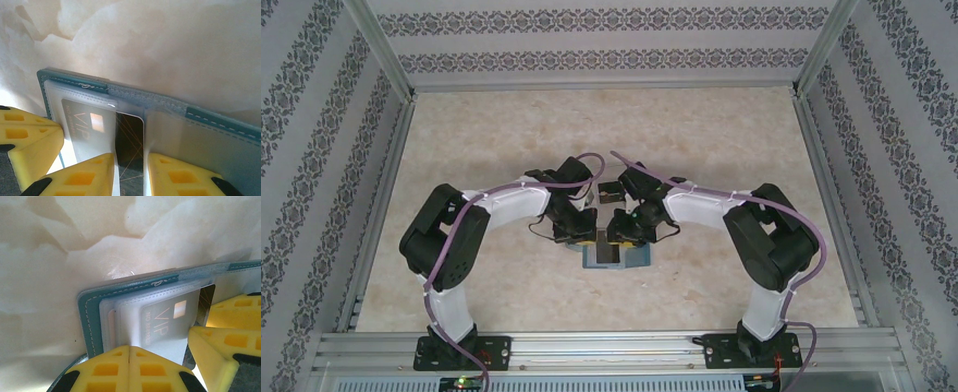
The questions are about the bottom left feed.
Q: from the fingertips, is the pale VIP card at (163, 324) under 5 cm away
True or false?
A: True.
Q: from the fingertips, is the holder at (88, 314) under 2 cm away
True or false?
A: False.
